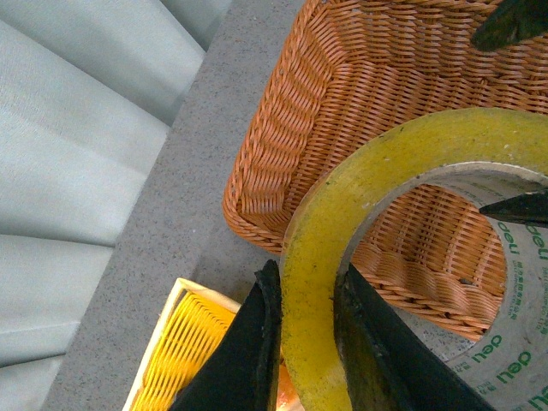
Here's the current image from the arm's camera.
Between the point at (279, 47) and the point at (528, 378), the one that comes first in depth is the point at (528, 378).
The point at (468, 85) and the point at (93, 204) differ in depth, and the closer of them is the point at (468, 85).
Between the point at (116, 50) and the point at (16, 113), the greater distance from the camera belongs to the point at (116, 50).
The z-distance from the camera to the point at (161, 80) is 16.5 inches.
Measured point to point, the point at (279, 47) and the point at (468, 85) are 8.3 inches apart.
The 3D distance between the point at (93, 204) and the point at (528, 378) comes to 15.6 inches.
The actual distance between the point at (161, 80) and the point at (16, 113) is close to 6.9 inches.
